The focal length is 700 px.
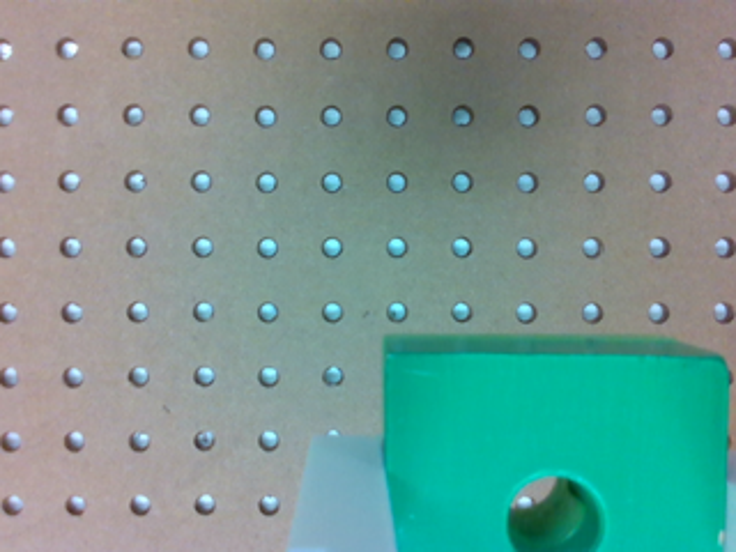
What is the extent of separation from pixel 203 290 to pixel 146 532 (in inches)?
3.86

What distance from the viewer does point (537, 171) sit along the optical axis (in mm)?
273

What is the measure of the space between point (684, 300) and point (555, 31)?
11.5cm

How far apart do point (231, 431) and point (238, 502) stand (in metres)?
0.028

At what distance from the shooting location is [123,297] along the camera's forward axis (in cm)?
27.6

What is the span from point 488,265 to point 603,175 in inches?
2.20

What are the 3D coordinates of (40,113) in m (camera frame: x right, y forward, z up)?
(-0.126, 0.273, 0.062)

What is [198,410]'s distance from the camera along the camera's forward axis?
27.8cm

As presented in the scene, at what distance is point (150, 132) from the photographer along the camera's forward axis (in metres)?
0.273

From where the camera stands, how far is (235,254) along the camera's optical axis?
0.902ft

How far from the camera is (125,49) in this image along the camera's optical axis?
0.274 m

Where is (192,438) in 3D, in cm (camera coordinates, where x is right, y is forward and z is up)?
(-7.0, 27.8, -6.4)

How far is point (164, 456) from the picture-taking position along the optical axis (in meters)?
0.279

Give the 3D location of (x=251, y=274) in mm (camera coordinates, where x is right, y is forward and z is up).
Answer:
(-46, 275, 0)

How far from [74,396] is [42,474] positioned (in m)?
0.034

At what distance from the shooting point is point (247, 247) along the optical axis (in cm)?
27.5

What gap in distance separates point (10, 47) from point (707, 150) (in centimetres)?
27.0

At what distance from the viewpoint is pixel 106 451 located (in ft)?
0.914
